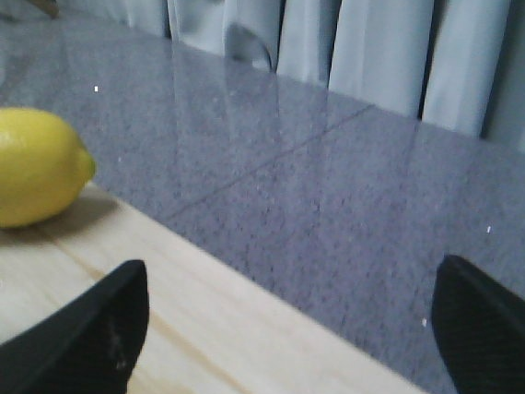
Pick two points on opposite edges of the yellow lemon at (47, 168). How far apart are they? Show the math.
Real size ≈ 5.8 cm
Edges: (47, 113), (47, 217)
Apparent size = 217 − 113 = 104 px
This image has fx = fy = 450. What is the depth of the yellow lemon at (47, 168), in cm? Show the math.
Depth = focal length × real size / apparent size = 450 × 5.8 / 104 = 25.1 cm
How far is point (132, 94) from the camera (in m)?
0.506
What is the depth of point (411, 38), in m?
0.473
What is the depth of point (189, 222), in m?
0.310
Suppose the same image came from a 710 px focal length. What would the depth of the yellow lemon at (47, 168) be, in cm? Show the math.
Depth = focal length × real size / apparent size = 710 × 5.8 / 104 = 39.6 cm
